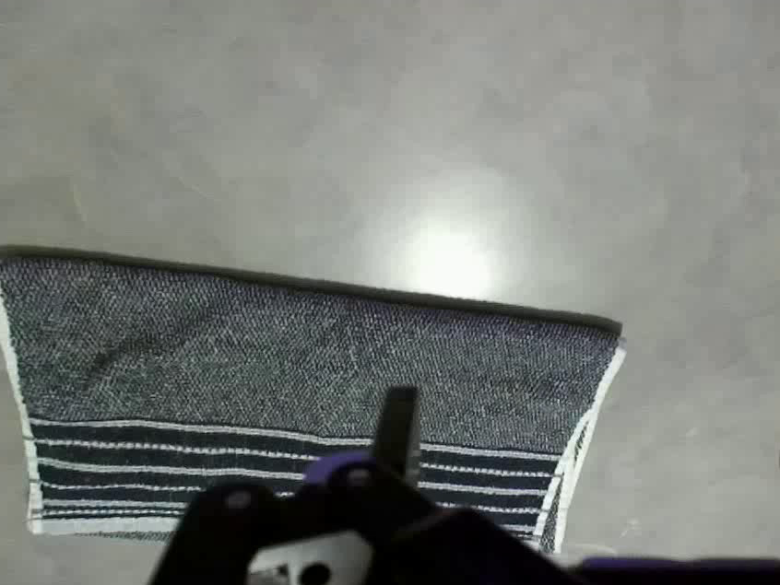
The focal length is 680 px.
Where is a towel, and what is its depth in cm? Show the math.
Position in the image: (295, 350)
Endpoints: (13, 388), (589, 436)
Size in pixels = √((589 - 13)² + (436 - 388)²) = 578 px
Real size ≈ 41.8 cm
Distance = focal length · real size / size in pixels = 680 · 41.8 / 578 = 49.2 cm
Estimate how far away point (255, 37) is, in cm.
37.9
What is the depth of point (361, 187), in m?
0.429
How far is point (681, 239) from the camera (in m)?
0.477
